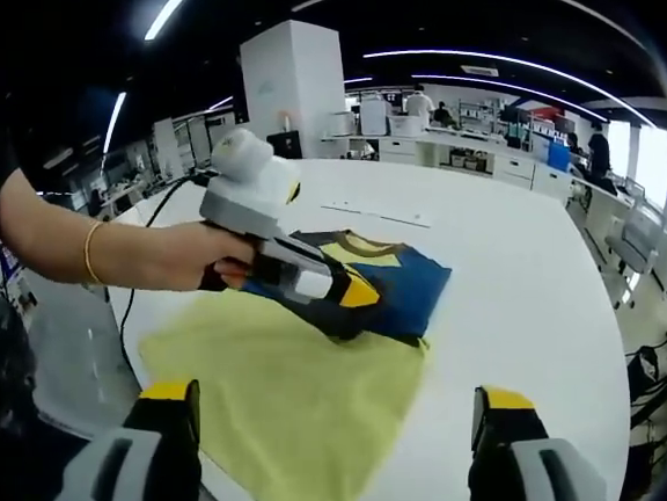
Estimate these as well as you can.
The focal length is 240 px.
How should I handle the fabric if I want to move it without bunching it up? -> Pinch it gently at two separate edges, lift both together and keep it spread out as you move it.
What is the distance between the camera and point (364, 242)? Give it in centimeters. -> 46.6 centimetres
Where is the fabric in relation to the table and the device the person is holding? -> The fabric lies on the white table, beneath the tip of the hand-held gripper.
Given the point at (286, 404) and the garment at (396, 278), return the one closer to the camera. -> the point at (286, 404)
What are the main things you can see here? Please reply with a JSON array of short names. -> ["white table", "yellow and blue fabric", "hand-held gripper", "person's arm", "yellow-tipped gripper jaws", "black cable", "ceiling lights", "white pillar", "office chair"]
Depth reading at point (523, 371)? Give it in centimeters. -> 19.6 centimetres
